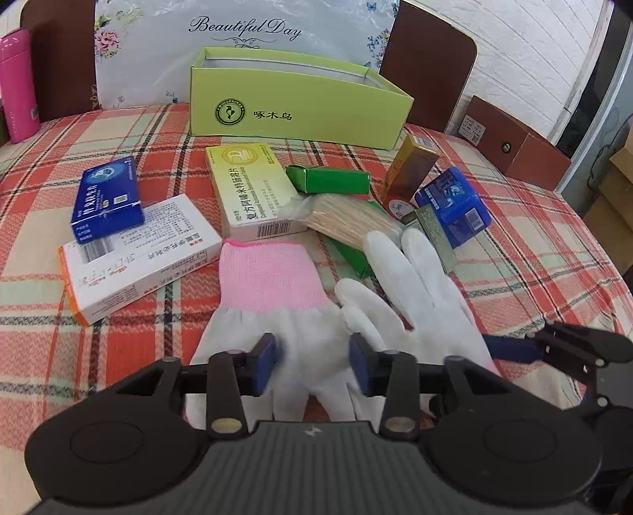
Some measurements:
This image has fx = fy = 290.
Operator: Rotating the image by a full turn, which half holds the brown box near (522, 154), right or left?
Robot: right
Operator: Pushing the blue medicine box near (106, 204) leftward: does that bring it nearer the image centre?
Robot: no
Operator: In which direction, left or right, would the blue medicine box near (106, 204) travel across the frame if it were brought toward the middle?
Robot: right
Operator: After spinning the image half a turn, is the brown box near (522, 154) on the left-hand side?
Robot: yes
